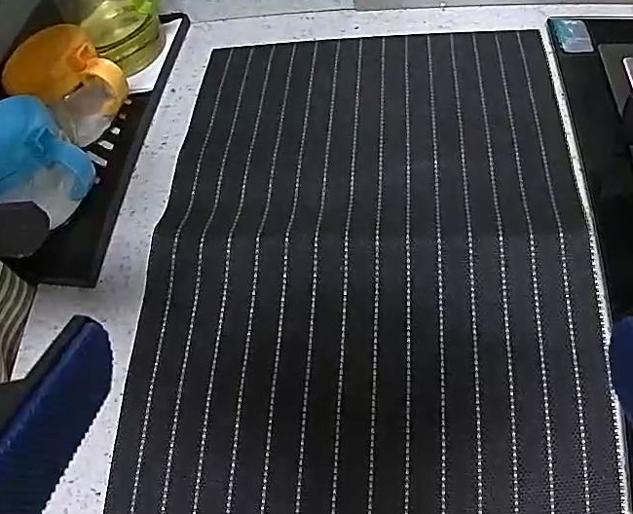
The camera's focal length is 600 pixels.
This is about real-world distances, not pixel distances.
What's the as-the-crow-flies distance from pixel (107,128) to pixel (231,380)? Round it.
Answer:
~10 inches
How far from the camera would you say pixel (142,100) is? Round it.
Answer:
~20 inches
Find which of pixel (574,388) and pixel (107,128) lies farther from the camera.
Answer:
Pixel (107,128)
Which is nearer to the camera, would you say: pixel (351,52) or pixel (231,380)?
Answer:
Pixel (231,380)
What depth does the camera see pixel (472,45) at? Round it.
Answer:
~19 inches
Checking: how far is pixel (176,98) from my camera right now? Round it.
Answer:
~20 inches
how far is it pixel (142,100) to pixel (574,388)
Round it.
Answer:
~17 inches
